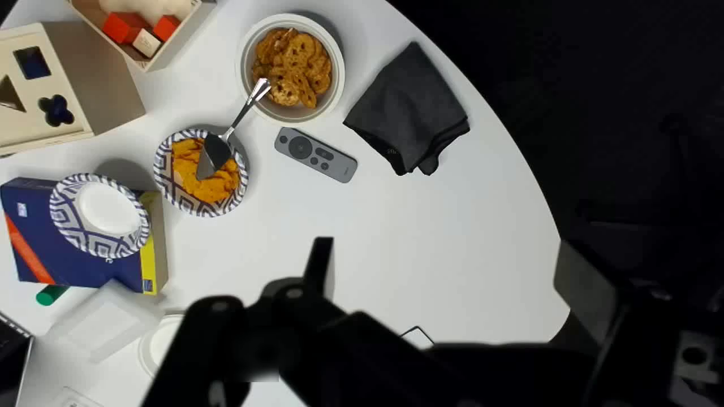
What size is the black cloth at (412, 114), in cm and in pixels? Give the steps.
Actual size: about 15.6 cm
Edges: (375, 78), (446, 146)
Size in pixels = sqrt((446 - 375)^2 + (146 - 78)^2) = 98 px
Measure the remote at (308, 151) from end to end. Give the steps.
Actual size: about 13.8 cm
Edges: (278, 136), (353, 173)
Size in pixels = sqrt((353 - 278)^2 + (173 - 136)^2) = 84 px
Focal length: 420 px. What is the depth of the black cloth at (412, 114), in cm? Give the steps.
Depth = focal length * actual size / size in pixels = 420 * 15.6 / 98 = 66.9 cm
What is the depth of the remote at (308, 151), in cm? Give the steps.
Depth = focal length * actual size / size in pixels = 420 * 13.8 / 84 = 69.0 cm
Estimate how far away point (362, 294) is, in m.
0.811
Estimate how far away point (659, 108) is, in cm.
144.1
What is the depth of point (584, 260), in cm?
14.0
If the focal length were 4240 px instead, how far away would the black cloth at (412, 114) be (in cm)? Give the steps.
Depth = focal length * actual size / size in pixels = 4240 * 15.6 / 98 = 674.9 cm
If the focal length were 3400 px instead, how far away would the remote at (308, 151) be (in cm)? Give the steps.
Depth = focal length * actual size / size in pixels = 3400 * 13.8 / 84 = 558.6 cm
